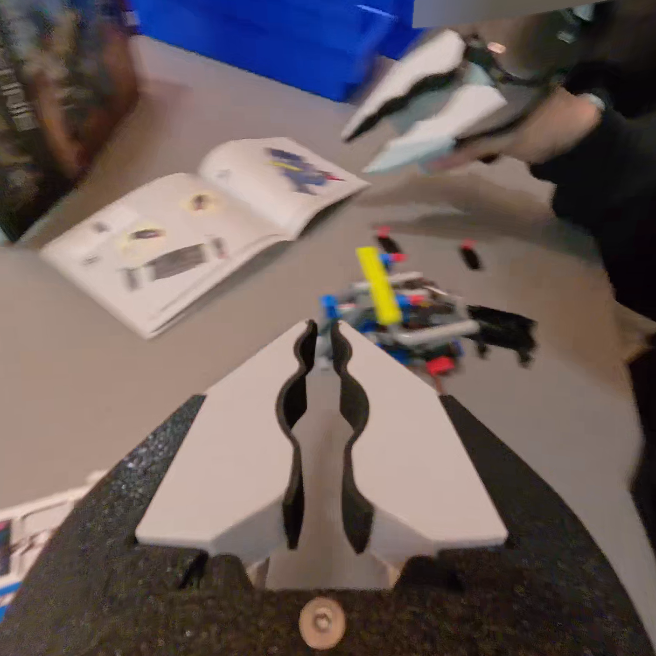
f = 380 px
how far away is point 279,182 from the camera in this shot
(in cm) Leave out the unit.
32.7

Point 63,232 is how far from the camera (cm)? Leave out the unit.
27.0

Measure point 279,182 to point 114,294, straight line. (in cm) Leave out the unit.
16.2

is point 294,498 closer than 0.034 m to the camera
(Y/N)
N

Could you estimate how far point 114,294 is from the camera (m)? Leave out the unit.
0.240

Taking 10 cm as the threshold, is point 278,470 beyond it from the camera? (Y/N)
N

